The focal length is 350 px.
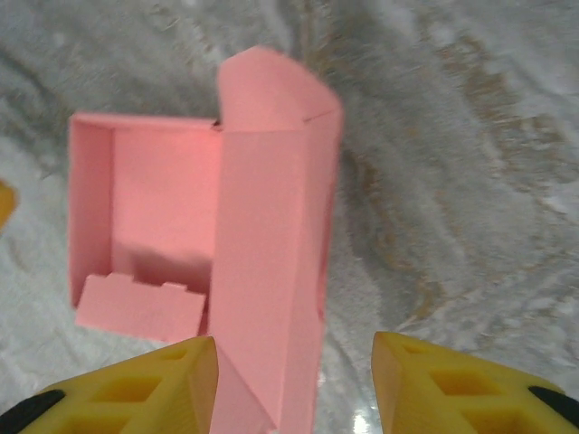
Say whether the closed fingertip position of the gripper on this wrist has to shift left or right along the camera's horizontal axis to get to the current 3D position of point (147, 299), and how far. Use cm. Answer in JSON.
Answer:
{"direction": "left", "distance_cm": 10.9}

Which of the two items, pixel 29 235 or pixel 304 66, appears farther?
pixel 29 235

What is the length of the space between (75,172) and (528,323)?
34.1 cm

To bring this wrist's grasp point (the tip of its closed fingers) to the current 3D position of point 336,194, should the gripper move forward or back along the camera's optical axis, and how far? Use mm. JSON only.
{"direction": "forward", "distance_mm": 166}

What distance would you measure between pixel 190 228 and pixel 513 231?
9.31 inches

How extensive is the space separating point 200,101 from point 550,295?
0.29 meters

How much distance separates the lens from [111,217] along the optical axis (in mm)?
295

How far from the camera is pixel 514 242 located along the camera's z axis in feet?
0.79

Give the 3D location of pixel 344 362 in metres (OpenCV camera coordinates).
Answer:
(0.042, 0.114, 0.277)

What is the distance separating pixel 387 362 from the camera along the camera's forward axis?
0.266 feet

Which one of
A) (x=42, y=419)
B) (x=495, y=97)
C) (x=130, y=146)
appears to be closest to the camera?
(x=42, y=419)

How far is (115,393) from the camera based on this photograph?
2.77 inches

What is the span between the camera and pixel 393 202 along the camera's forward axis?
9.93 inches

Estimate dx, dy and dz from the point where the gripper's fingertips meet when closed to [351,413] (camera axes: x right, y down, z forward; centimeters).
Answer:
(4.8, 12.2, 18.8)

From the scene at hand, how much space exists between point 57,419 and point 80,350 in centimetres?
32.3

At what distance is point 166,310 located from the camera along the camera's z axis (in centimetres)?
25.9

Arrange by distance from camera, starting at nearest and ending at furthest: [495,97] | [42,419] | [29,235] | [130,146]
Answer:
[42,419]
[495,97]
[130,146]
[29,235]

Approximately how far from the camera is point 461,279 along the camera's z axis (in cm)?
25.0

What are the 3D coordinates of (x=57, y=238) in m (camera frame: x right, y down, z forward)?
(-0.208, 0.019, 0.312)

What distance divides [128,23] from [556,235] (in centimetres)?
34.6

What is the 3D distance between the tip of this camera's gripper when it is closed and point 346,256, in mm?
176

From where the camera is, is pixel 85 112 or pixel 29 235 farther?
pixel 29 235

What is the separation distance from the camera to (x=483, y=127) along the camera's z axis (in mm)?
234

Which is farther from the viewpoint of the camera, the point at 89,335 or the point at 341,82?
the point at 89,335

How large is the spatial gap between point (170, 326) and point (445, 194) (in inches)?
8.55

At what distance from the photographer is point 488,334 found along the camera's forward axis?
252 mm

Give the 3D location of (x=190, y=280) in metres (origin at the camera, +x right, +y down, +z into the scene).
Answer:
(-0.082, 0.052, 0.289)
